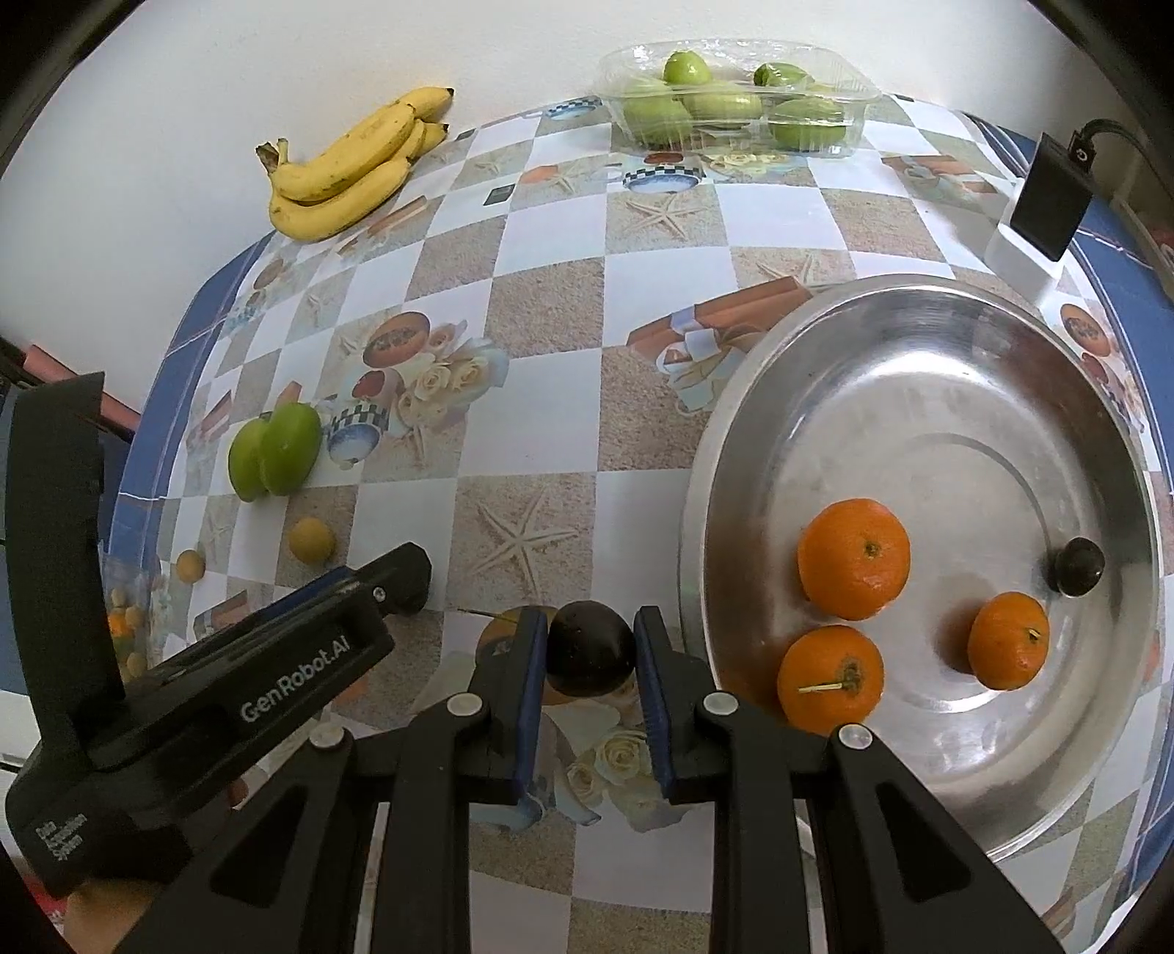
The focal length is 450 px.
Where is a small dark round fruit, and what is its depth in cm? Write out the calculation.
Position in the image: (588, 643)
Endpoints: (591, 601), (591, 696)
Size in pixels = 696 − 601 = 95 px
True size ≈ 2.6 cm
Distance from the camera = focal length × true size / size in pixels = 450 × 2.6 / 95 = 12.3 cm
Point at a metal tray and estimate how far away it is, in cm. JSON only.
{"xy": [923, 395], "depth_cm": 15.1}
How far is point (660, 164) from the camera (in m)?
0.232
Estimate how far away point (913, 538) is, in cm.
14.2
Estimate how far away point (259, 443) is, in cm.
22.5
